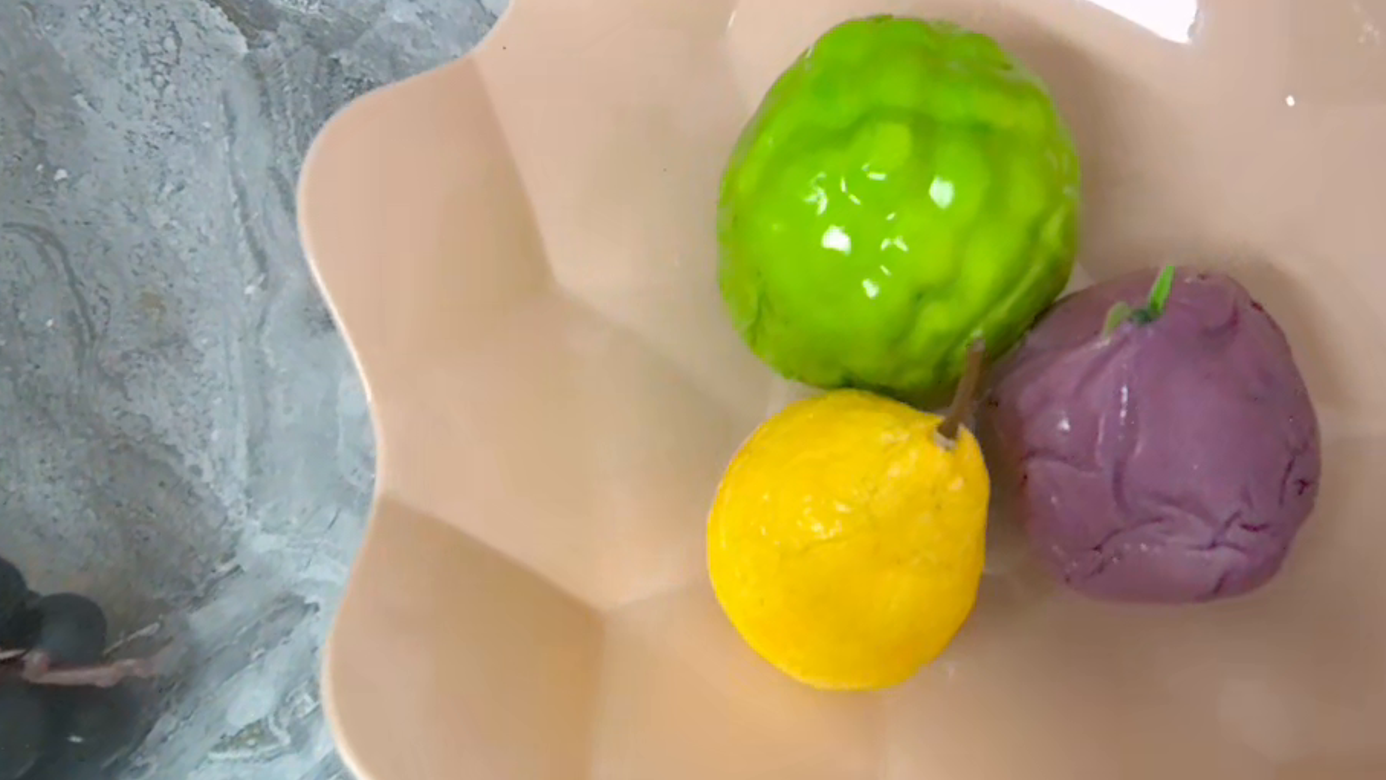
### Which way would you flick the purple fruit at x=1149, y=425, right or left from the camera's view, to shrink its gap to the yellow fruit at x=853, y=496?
left

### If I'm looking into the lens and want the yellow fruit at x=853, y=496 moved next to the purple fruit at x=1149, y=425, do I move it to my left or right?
left

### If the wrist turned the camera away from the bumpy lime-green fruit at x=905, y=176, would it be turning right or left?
left

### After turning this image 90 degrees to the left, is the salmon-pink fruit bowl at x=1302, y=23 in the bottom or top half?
top

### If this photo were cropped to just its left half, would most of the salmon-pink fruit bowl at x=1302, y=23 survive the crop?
no

